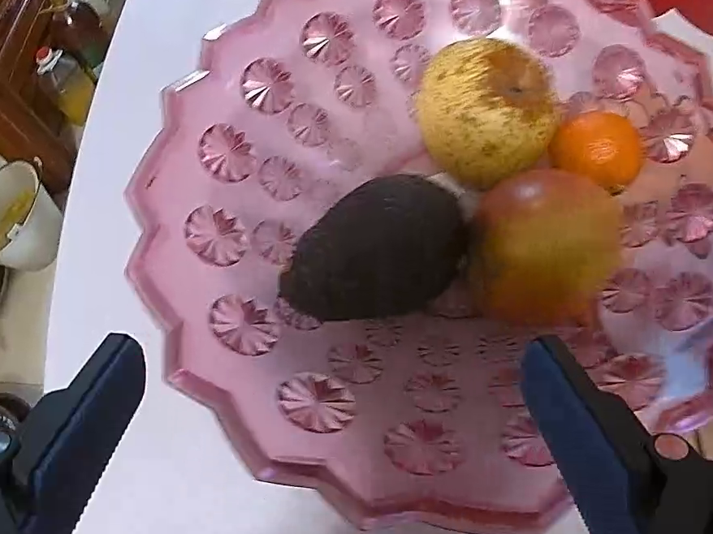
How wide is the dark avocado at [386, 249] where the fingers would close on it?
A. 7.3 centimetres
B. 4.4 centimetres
A
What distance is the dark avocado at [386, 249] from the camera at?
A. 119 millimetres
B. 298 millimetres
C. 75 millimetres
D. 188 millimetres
D
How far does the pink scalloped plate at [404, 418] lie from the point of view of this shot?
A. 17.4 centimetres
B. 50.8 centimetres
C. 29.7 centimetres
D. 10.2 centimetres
A
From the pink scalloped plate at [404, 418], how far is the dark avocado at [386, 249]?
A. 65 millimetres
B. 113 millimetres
A
